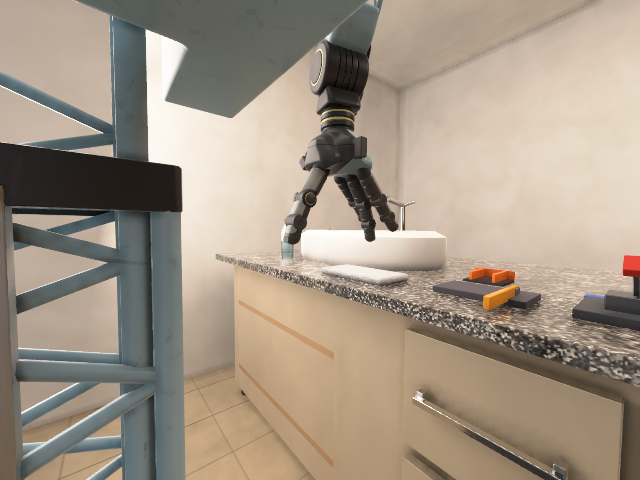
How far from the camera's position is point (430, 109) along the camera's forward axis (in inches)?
111.28

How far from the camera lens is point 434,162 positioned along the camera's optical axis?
2.81 metres

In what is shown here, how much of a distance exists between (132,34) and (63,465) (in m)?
1.76

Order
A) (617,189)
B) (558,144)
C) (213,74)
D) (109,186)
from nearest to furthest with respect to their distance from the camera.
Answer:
1. (109,186)
2. (213,74)
3. (617,189)
4. (558,144)

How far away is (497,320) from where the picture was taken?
1.584ft

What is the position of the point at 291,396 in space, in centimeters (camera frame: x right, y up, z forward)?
(-12.3, -67.5, 115.3)

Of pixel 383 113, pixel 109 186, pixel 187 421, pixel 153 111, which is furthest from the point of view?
pixel 383 113

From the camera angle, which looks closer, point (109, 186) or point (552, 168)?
point (109, 186)

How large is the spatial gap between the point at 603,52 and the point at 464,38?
0.94 m

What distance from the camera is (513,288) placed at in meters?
0.59

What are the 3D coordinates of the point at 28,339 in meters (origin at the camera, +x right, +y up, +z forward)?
(-1.449, -0.494, 1.328)

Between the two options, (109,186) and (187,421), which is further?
(187,421)

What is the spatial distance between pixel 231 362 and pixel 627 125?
124.65 inches

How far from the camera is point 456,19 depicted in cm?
204.7

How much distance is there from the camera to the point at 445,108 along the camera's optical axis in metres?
2.70

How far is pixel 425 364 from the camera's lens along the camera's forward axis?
62.5 centimetres

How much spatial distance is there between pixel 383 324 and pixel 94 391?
173.0 centimetres

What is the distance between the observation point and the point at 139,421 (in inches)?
6.69

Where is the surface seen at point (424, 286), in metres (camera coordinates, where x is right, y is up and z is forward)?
(0.298, -0.133, 0.762)

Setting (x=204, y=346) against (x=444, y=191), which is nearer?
(x=204, y=346)

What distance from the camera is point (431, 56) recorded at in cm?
248.9

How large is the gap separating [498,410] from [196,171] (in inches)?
74.40

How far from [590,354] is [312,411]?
925 mm
